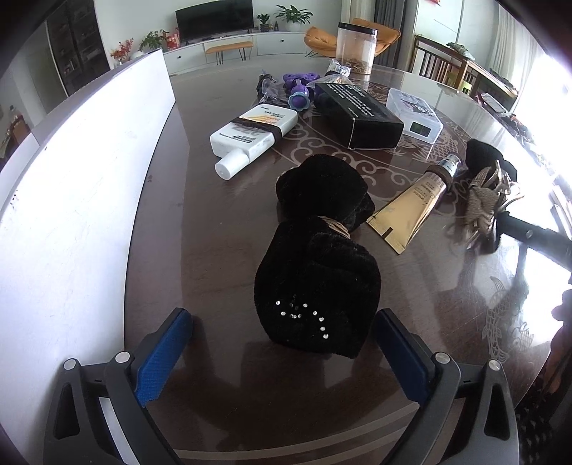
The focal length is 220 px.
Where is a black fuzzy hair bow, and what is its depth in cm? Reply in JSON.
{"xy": [318, 272], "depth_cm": 8.7}
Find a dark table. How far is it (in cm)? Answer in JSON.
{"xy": [200, 222], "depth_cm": 14.5}
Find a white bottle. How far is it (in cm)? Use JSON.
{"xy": [250, 136], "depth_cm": 16.6}
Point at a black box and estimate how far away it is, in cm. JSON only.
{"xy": [358, 114], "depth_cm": 15.6}
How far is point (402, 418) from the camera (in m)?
0.08
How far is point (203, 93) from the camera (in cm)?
27.1
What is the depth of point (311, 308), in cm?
8.6
